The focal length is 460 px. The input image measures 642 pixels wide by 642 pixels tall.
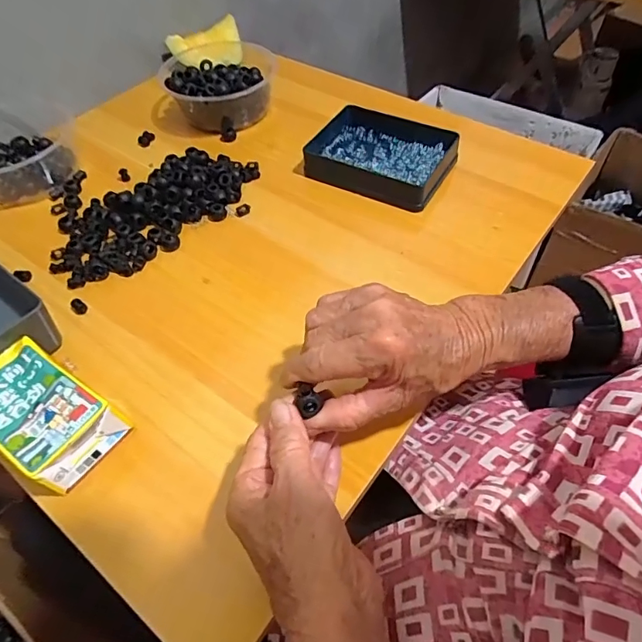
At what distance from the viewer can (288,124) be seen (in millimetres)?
609

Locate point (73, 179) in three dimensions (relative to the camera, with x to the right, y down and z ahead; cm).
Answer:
(-28.0, -16.0, 54.8)

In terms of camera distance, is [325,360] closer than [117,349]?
Yes

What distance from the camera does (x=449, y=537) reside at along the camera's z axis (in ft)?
0.848

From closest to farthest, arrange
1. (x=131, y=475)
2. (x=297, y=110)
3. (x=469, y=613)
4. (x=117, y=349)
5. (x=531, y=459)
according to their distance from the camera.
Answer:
1. (x=469, y=613)
2. (x=531, y=459)
3. (x=131, y=475)
4. (x=117, y=349)
5. (x=297, y=110)

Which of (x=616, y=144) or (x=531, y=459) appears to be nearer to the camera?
(x=531, y=459)

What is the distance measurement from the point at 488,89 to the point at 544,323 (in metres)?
1.482

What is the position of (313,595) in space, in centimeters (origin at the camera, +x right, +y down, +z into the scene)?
(-0.3, 12.4, 20.8)

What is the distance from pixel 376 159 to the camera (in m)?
0.532

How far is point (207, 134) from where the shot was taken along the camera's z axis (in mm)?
598

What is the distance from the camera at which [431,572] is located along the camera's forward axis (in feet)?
0.834

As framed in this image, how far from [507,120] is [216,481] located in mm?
1017

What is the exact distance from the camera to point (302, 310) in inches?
16.40

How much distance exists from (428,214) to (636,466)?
34.0 cm

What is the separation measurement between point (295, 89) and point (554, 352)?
1.717 feet

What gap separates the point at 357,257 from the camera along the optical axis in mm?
454

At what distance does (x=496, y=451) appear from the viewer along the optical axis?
288 millimetres

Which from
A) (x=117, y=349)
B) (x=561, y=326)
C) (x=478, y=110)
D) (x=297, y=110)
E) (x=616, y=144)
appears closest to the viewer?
(x=561, y=326)

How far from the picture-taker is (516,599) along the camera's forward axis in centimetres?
22.1

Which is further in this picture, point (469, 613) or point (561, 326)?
point (561, 326)

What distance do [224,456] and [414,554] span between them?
15.0 cm

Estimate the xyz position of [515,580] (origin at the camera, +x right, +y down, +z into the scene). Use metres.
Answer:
(0.096, 0.128, 0.222)

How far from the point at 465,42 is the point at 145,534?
1446 mm
